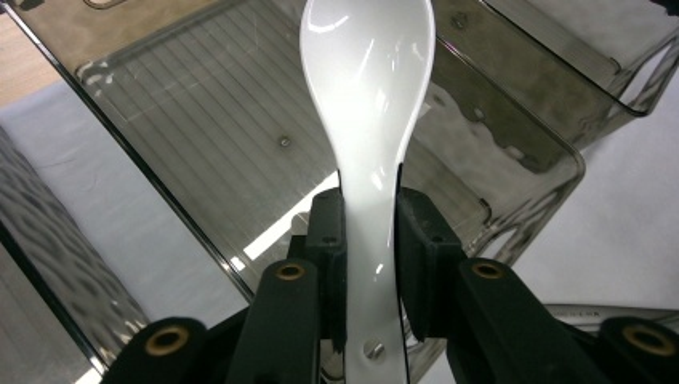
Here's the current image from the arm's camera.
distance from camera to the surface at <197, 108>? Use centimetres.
Roughly 22.8 centimetres from the viewpoint.
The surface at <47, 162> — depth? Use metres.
I'd estimate 0.203 metres.
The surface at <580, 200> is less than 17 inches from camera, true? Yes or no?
Yes.
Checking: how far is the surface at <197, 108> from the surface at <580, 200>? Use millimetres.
I'd say 273 millimetres.
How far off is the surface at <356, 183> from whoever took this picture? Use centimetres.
I'd say 8.9 centimetres.
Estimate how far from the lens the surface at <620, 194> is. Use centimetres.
Close to 25.2 centimetres.
